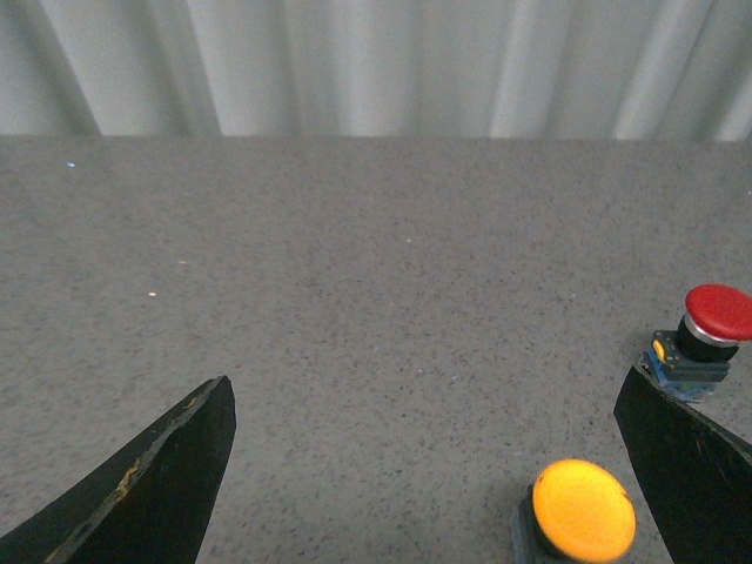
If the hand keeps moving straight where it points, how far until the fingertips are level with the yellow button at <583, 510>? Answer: 36 mm
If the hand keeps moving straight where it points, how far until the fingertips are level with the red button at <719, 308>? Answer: 138 mm
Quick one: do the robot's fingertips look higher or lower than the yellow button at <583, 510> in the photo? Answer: Higher
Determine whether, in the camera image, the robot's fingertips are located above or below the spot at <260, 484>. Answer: Above
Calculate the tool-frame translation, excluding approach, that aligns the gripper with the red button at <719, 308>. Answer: Right: 181 mm, down: 71 mm
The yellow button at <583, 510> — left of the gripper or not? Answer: No
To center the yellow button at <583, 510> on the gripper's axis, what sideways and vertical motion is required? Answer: Right: 71 mm, down: 100 mm
